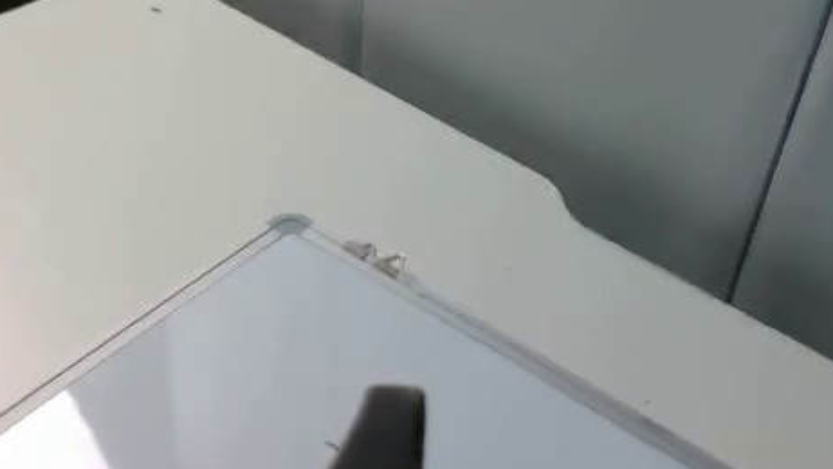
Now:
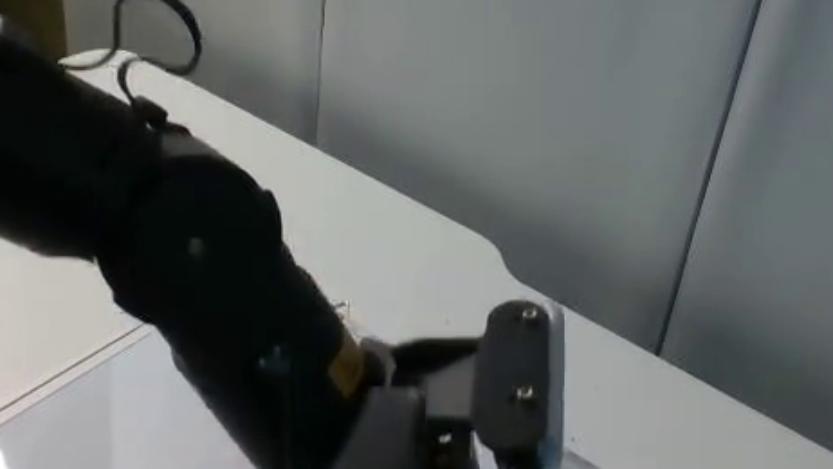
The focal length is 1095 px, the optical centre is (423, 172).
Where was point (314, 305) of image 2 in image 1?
moved
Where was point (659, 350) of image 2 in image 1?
[731, 292]
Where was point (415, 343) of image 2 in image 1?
moved
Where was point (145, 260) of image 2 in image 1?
moved
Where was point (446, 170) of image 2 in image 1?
[500, 99]
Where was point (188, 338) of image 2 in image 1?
moved
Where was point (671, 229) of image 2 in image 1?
[748, 169]
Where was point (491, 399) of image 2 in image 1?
moved
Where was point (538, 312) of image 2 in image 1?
moved
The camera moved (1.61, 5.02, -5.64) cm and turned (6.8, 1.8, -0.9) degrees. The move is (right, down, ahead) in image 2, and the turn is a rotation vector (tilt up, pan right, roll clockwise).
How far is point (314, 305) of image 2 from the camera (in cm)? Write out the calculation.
Same point in image 1: it moved, so can't triangulate
Depth ≈ 36.3 cm
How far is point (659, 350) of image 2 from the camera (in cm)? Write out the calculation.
Same point in image 1: (731, 292)
Lens distortion: small
With the camera's turn undone = (731, 292) rotated by (-6.8, -1.8, 0.9) degrees = (697, 429)
Shift in y = 429 − 350 = 79 px
Pixels from centre = 429 − 172 = 257 px
Depth = (focal length × move down − pixels from centre × move ahead) / shift = (1095 × 5.02 − 257 × (-5.64)) / 79 = (5496.9 − (-1449.48)) / 79 = 6946.38 / 79 = 87.9 cm
